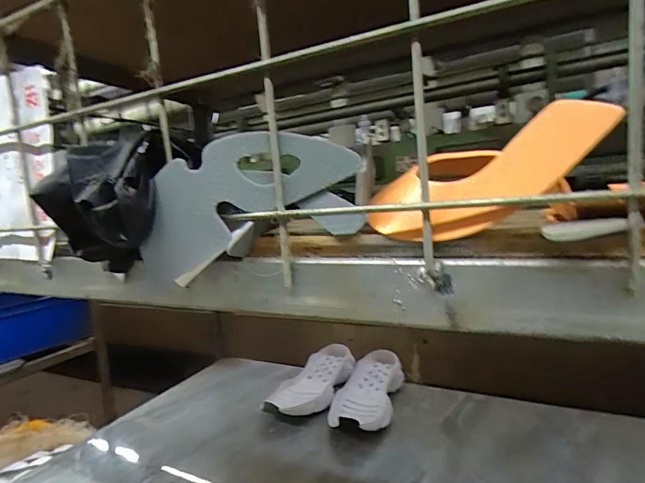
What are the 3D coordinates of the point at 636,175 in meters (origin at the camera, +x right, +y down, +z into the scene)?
(0.103, -0.022, 0.132)

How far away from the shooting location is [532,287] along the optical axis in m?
0.149

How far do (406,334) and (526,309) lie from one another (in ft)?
4.749

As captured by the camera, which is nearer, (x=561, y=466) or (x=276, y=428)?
(x=561, y=466)

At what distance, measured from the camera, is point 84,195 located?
0.181 m

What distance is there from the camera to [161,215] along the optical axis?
0.203 metres

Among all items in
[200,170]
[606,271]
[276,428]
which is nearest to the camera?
[606,271]

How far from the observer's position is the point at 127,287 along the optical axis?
250mm

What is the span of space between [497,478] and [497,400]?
0.215 m

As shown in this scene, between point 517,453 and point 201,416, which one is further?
point 201,416

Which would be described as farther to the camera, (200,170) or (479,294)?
(200,170)

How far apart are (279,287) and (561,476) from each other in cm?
59.5

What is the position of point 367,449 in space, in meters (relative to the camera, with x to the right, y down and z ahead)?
(0.073, 0.339, 0.651)

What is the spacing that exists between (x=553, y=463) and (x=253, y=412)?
51.1 cm

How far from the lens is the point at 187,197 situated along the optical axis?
0.643 ft

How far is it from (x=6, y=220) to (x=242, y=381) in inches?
28.25

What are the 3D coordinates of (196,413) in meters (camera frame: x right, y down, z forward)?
(-0.254, 0.346, 0.808)

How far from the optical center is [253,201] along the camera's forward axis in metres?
0.189

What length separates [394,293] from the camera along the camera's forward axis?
6.81 inches

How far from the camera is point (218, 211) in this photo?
19.7 centimetres

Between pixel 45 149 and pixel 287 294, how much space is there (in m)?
0.208

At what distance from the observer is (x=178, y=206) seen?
198 mm

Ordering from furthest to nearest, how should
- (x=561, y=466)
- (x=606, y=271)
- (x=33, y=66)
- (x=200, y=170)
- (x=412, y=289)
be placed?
1. (x=561, y=466)
2. (x=33, y=66)
3. (x=200, y=170)
4. (x=412, y=289)
5. (x=606, y=271)
